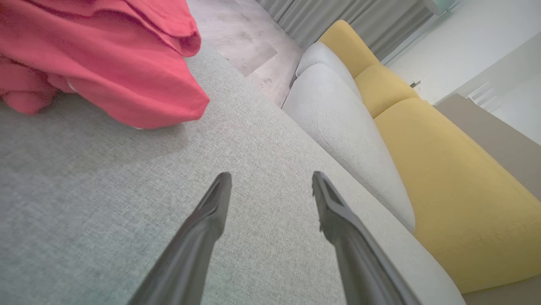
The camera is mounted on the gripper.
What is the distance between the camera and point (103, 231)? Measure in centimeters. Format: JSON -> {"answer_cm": 11.0}
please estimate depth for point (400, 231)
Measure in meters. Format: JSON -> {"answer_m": 0.413}
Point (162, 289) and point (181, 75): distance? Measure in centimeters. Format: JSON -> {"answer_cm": 13.3}
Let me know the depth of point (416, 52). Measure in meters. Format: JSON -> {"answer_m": 2.403}
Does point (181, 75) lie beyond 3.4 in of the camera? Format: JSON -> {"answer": true}
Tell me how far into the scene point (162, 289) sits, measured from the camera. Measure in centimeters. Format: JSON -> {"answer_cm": 5.4}
